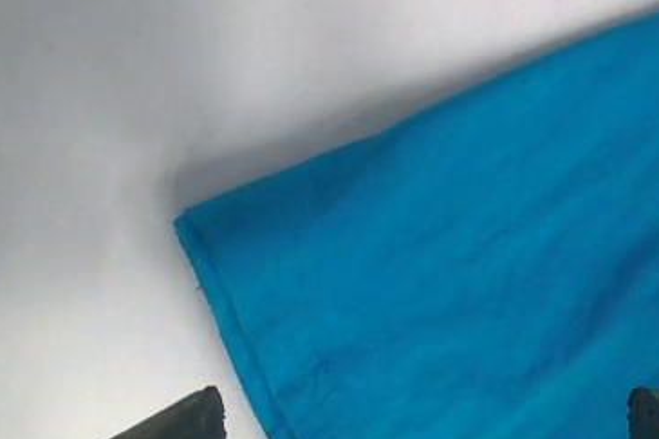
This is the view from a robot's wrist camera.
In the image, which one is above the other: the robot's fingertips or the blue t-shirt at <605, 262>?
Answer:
The blue t-shirt at <605, 262>
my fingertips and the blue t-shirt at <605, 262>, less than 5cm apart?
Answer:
Nope
